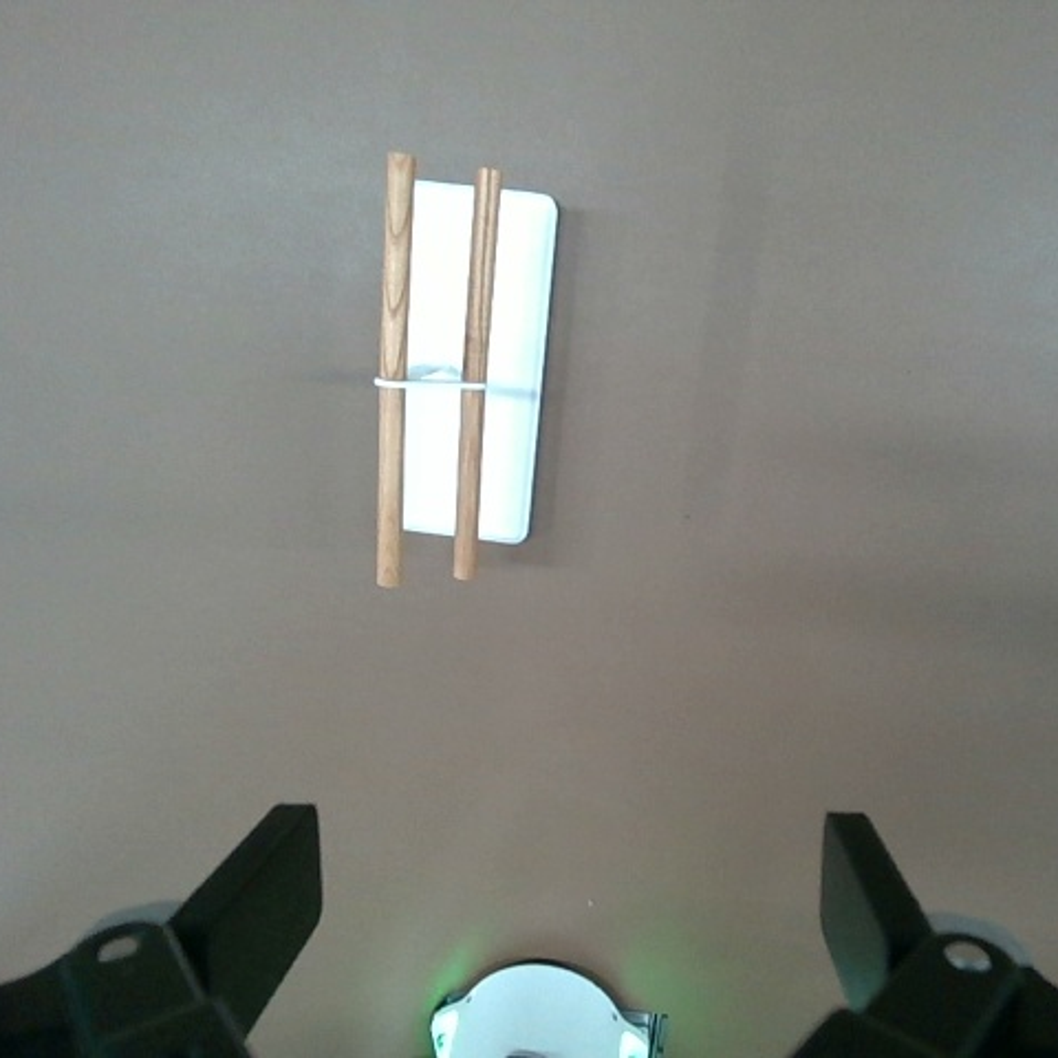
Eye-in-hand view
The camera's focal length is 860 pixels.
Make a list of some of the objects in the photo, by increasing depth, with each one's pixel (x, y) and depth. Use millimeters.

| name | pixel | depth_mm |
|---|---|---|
| wooden stick | [402, 168] | 442 |
| wooden stick | [488, 179] | 469 |
| white rectangular board | [527, 221] | 561 |

